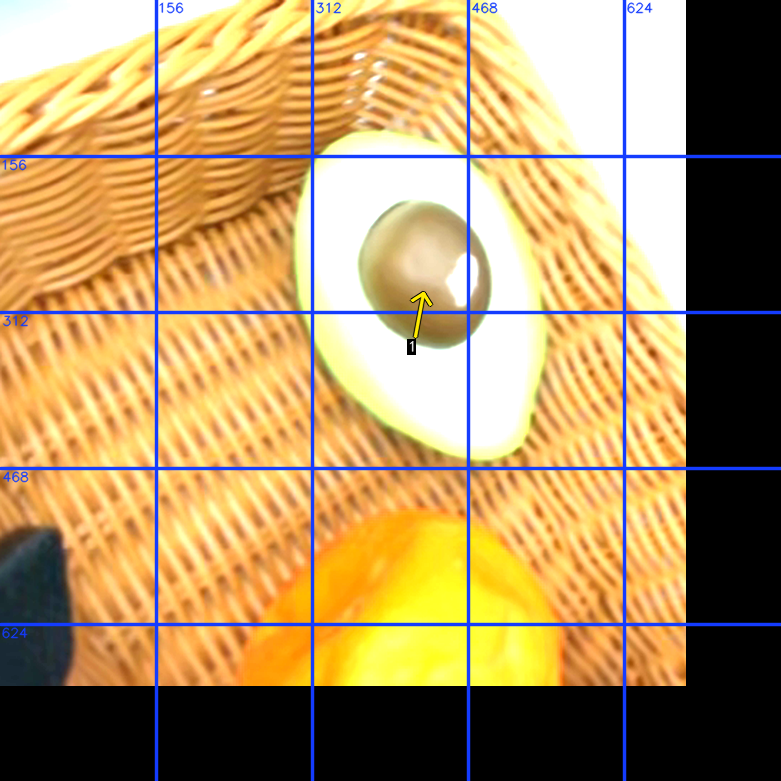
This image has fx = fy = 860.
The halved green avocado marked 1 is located 3.6 in from the end effector's fingertips.
